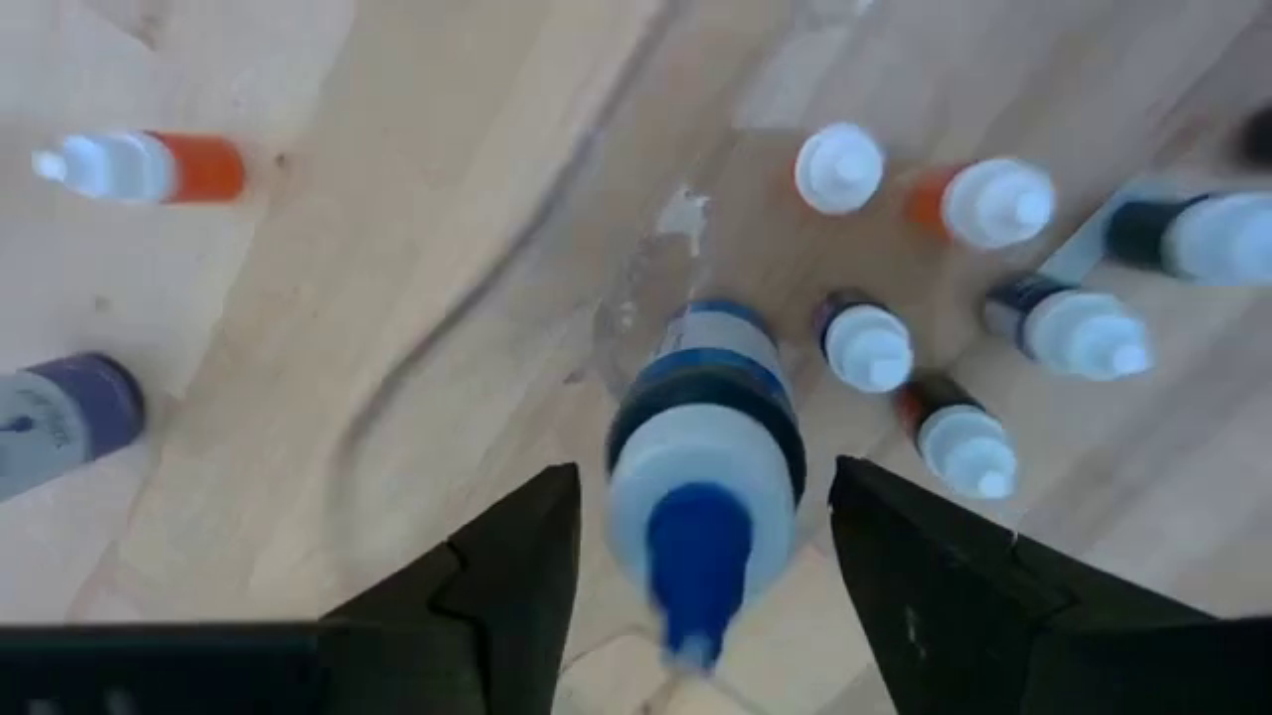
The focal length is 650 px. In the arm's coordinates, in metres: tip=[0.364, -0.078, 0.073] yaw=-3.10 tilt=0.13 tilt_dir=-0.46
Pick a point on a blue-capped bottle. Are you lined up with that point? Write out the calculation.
Blue-capped bottle: at (704, 459)
Where the gripper would land: (700, 476)
Offset right in the picture: about 0.000 m
Offset up in the picture: about 0.004 m
Picture right, in the arm's axes = (cos(yaw), sin(yaw)) = (cos(-3.10), sin(-3.10)) = (-0.999, -0.042)
Picture up, in the arm's axes = (-sin(yaw), cos(yaw)) = (0.042, -0.999)
Move = offset right * picture right + offset up * picture up = 0.000 * (-0.999, -0.042) + 0.004 * (0.042, -0.999) = (0.000, -0.004) m
Target = tip + move = (0.364, -0.078) + (0.000, -0.004) = (0.364, -0.082) m
Length of the move = sqrt(0.000^2 + (-0.004)^2) = 0.004 m
Lined up (within 0.02 m)? 0.004 < 0.02, so yes
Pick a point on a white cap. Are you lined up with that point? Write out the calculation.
White cap: at (841, 155)
Where the gripper would land: (700, 476)
Offset right in the picture: about 0.028 m
Offset up in the picture: about 0.053 m
Picture right, in the arm's axes = (cos(yaw), sin(yaw)) = (cos(-3.10), sin(-3.10)) = (-0.999, -0.042)
Picture up, in the arm's axes = (-sin(yaw), cos(yaw)) = (0.042, -0.999)
Move = offset right * picture right + offset up * picture up = 0.028 * (-0.999, -0.042) + 0.053 * (0.042, -0.999) = (-0.026, -0.054) m
Target = tip + move = (0.364, -0.078) + (-0.026, -0.054) = (0.338, -0.132) m
Length of the move = sqrt((-0.026)^2 + (-0.054)^2) = 0.060 m
Lined up (within 0.02 m)? 0.060 >= 0.02, so no
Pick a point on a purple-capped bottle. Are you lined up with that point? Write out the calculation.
Purple-capped bottle: at (72, 406)
Where the gripper would land: (700, 476)
Offset right in the picture: about -0.194 m
Offset up in the picture: about -0.017 m (measured in the arm's xy plane; from this camera angle, the point appears above the landing spot)
Picture right, in the arm's axes = (cos(yaw), sin(yaw)) = (cos(-3.10), sin(-3.10)) = (-0.999, -0.042)
Picture up, in the arm's axes = (-sin(yaw), cos(yaw)) = (0.042, -0.999)
Move = offset right * picture right + offset up * picture up = -0.194 * (-0.999, -0.042) + (-0.017) * (0.042, -0.999) = (0.193, 0.025) m
Target = tip + move = (0.364, -0.078) + (0.193, 0.025) = (0.557, -0.053) m
Length of the move = sqrt(0.193^2 + 0.025^2) = 0.195 m
Lined up (within 0.02 m)? 0.195 >= 0.02, so no
